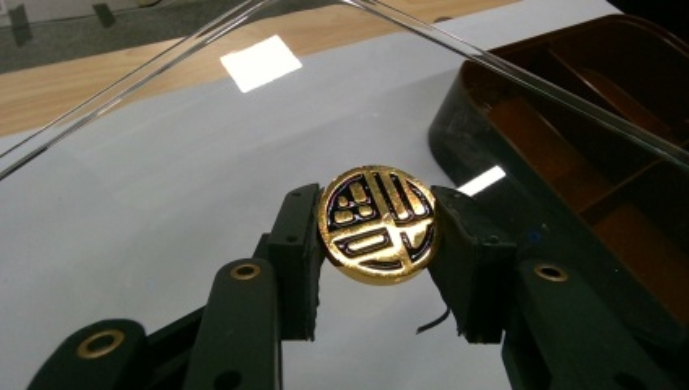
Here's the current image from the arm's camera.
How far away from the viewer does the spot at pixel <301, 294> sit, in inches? 3.0
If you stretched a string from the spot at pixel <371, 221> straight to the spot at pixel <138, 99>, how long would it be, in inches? 10.1
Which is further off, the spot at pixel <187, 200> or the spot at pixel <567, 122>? spot at pixel <567, 122>
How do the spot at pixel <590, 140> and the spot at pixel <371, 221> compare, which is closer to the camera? spot at pixel <371, 221>
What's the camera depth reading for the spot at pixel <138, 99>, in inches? 10.7
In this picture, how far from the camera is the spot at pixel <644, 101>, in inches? 13.7
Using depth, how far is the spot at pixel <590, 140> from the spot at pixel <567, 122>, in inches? 0.9
